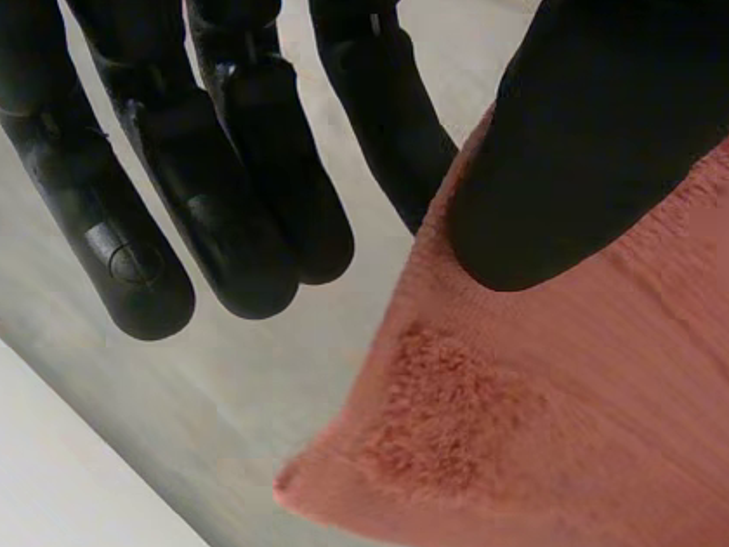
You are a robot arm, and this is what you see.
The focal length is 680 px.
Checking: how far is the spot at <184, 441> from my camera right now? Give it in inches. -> ~25.2 in.
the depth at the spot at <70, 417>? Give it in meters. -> ~0.667 m.
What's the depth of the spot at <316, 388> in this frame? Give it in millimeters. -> ~611 mm.
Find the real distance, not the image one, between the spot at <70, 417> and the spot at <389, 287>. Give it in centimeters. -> ~35.2 cm.
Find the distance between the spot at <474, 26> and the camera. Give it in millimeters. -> ~585 mm.
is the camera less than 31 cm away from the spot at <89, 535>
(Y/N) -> N.
